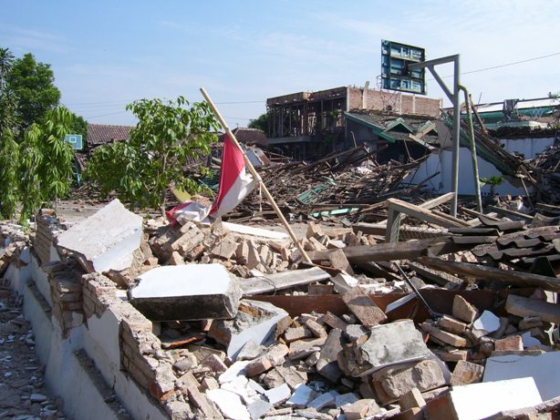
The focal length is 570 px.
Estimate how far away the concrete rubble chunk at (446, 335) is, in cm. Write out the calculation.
Edge pixels: (420, 325), (467, 346)
True span: about 41.0 cm
Span in the image = sqrt((467 - 420)^2 + (346 - 325)^2) = 51 px
Distance from the camera = focal length * true span / span in the image = 570 * 41.0 / 51 = 458.2 cm
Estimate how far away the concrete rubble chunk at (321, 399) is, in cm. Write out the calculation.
Edge pixels: (307, 407), (339, 394)
True span: about 24.5 cm
Span in the image = sqrt((339 - 307)^2 + (407 - 394)^2) = 35 px
Distance from the camera = focal length * true span / span in the image = 570 * 24.5 / 35 = 399.0 cm
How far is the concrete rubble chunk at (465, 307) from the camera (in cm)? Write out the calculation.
Edge pixels: (453, 298), (477, 317)
True span: about 25.0 cm
Span in the image = sqrt((477 - 453)^2 + (317 - 298)^2) = 31 px
Distance from the camera = focal length * true span / span in the image = 570 * 25.0 / 31 = 459.7 cm
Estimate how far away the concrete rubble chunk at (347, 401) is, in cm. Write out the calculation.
Edge pixels: (334, 404), (358, 396)
True span: about 17.7 cm
Span in the image = sqrt((358 - 334)^2 + (404 - 396)^2) = 25 px
Distance from the camera = focal length * true span / span in the image = 570 * 17.7 / 25 = 403.6 cm
